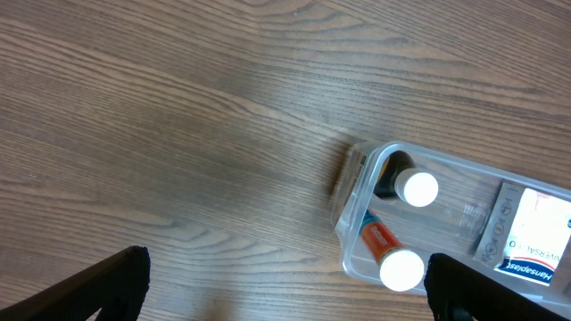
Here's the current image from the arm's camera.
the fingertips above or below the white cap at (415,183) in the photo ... below
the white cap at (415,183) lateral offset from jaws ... right 0.106 m
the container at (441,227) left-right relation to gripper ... right
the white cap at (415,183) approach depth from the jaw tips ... 0.135 m
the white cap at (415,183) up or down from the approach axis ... down
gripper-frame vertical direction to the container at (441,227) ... down
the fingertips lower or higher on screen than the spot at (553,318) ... higher
